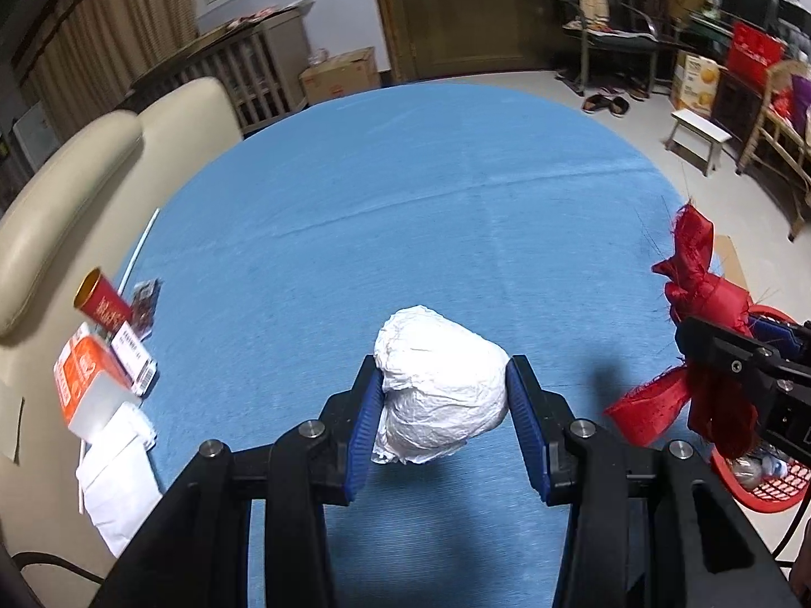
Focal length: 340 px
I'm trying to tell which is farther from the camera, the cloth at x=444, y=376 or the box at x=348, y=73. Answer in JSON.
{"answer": "box"}
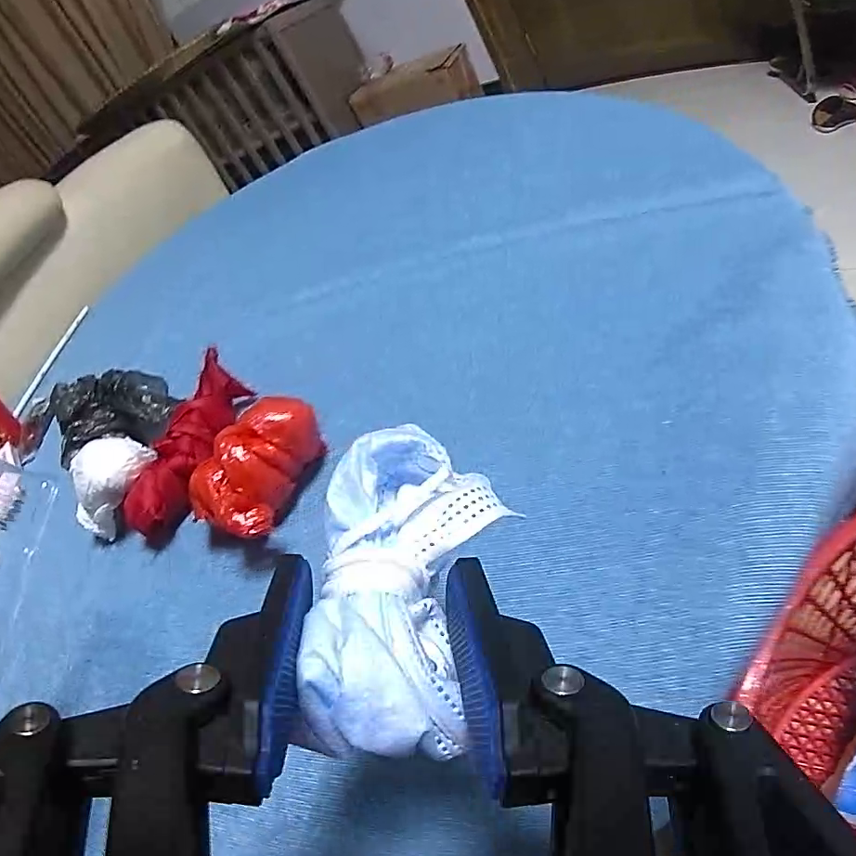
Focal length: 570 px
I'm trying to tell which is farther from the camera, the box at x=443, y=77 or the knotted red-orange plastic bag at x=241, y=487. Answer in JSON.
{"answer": "box"}
